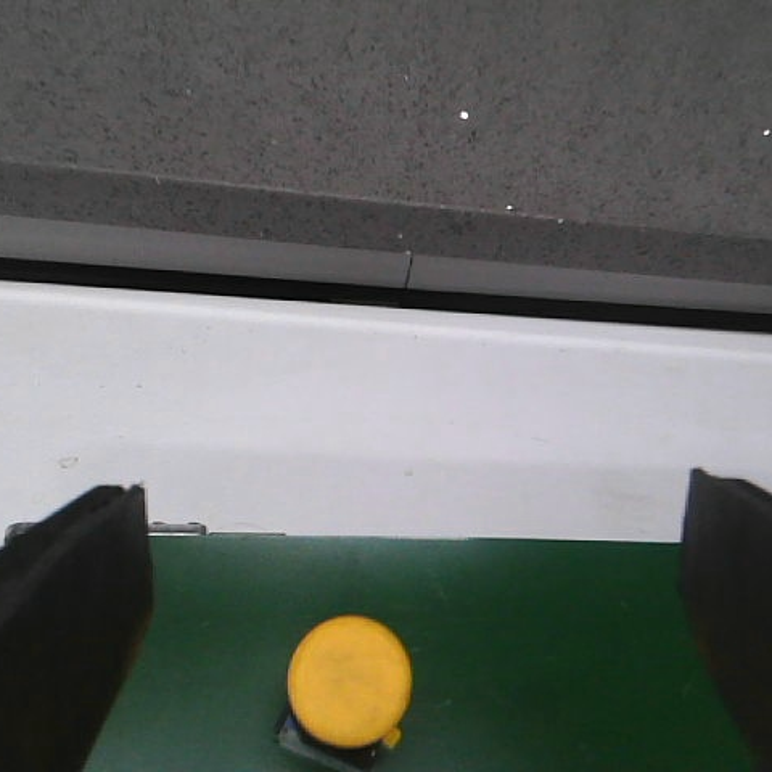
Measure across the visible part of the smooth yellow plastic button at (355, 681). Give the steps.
Real size ~ 3.9 cm
Opposite edges: (288, 681), (410, 681)
Size in pixels = 410 - 288 = 122 px
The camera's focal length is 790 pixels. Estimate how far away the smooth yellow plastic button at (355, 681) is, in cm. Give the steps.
Distance from the camera = focal length * real size / size in pixels = 790 * 3.9 / 122 = 25.3 cm
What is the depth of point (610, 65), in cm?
53.2
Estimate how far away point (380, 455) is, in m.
0.441
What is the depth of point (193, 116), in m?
0.440
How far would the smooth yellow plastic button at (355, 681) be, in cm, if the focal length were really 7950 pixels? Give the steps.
Distance from the camera = focal length * real size / size in pixels = 7950 * 3.9 / 122 = 254.1 cm
